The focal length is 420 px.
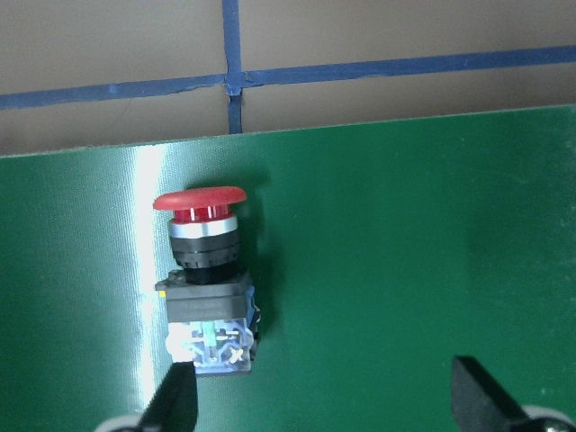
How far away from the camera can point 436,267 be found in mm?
196

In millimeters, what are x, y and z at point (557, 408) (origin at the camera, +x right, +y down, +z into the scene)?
(124, 89, 193)

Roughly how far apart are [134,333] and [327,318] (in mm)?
95

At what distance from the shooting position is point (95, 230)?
0.671ft

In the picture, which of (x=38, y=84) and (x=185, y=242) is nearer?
(x=185, y=242)

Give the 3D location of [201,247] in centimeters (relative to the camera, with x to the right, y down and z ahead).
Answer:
(-3.8, 1.4, 18.1)

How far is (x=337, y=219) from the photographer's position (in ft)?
0.651

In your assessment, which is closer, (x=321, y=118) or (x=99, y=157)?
(x=99, y=157)

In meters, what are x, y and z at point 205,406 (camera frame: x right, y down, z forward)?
(-0.041, 0.093, 0.204)

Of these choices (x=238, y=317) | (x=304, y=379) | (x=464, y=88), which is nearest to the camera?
(x=238, y=317)

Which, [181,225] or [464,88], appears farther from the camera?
[464,88]

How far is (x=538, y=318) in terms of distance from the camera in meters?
0.193

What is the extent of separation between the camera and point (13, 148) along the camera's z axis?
0.906 ft

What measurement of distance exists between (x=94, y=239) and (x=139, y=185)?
0.115 ft

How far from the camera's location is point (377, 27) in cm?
25.9

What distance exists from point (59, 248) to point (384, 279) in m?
0.158

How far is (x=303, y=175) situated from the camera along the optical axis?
19.8cm

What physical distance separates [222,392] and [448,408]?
0.107m

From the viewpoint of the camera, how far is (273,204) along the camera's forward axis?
0.656 feet

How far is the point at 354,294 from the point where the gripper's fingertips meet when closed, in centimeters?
4.7

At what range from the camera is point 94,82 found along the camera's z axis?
0.890 feet

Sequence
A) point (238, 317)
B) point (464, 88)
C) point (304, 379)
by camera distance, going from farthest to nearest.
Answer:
1. point (464, 88)
2. point (304, 379)
3. point (238, 317)

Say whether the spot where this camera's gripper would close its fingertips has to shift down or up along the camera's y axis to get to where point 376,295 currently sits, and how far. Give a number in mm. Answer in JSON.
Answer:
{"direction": "up", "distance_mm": 20}

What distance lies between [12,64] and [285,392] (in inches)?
10.55

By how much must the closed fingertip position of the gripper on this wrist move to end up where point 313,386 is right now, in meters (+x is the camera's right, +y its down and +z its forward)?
(0.000, 0.024, 0.040)

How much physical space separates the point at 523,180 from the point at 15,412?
0.884 feet

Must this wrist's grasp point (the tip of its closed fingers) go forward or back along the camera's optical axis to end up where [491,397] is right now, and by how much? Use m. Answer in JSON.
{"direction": "back", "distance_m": 0.045}
